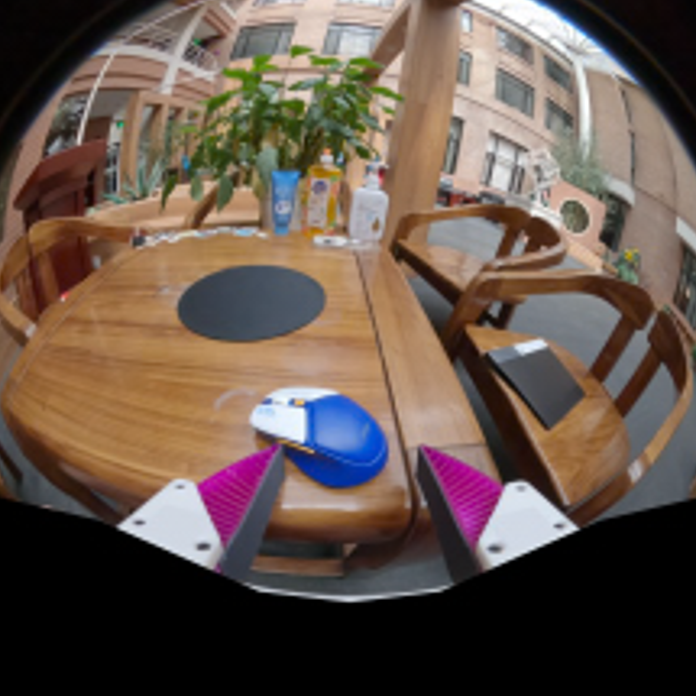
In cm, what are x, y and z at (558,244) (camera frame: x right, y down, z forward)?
(93.4, -45.8, 92.8)

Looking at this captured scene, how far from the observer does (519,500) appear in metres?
0.081

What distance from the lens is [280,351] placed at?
0.984 ft

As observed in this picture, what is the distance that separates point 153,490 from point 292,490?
0.111 metres

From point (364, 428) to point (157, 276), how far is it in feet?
1.469

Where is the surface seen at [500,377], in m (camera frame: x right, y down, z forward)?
(0.339, 0.066, 0.567)

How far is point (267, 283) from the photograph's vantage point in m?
0.417

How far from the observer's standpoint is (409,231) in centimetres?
126.2

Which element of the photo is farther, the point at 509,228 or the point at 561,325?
the point at 561,325

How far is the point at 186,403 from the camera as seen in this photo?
0.223 metres

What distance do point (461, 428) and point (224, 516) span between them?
0.221 metres

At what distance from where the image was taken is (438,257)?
1178mm

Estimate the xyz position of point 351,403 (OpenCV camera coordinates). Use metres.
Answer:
(0.002, 0.042, 0.212)

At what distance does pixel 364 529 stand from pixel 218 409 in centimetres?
15.5

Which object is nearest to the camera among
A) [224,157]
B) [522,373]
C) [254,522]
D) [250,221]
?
[254,522]

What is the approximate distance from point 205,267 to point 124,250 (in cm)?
32.7

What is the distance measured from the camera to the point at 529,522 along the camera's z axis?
65mm

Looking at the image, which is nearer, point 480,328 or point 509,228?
point 480,328

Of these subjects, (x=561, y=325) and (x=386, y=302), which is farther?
(x=561, y=325)

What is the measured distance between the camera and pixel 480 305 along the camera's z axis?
70.9 cm

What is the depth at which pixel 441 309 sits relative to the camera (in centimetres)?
170.4

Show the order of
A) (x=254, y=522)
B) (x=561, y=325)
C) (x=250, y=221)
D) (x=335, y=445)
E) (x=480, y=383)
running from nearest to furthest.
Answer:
(x=254, y=522) → (x=335, y=445) → (x=480, y=383) → (x=250, y=221) → (x=561, y=325)

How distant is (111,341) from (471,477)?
0.394m
